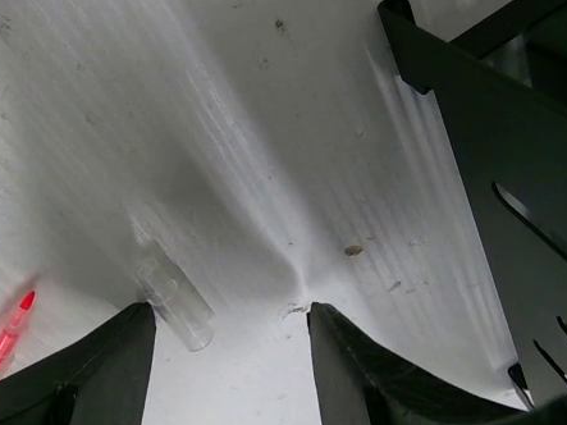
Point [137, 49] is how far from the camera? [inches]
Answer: 4.2in
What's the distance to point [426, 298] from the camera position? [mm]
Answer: 175mm
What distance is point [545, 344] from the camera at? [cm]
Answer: 13.7cm
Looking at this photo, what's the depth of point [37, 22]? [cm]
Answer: 9.8cm
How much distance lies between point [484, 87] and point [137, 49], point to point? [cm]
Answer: 6.8cm
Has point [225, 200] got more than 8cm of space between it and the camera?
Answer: Yes
